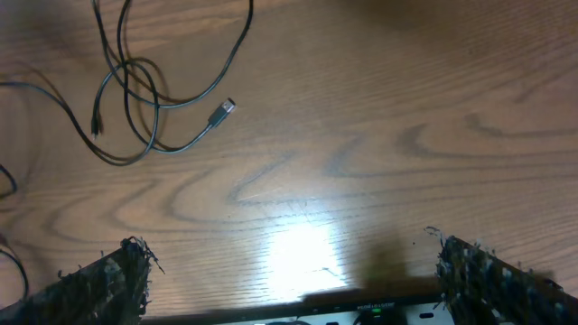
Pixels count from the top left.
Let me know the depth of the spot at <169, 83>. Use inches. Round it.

16 inches

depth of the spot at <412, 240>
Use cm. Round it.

36 centimeters

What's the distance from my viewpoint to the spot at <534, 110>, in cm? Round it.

32 centimeters

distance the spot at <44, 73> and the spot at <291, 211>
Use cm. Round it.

41 centimeters

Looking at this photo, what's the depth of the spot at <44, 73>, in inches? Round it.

17 inches

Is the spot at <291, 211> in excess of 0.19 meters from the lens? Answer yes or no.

yes

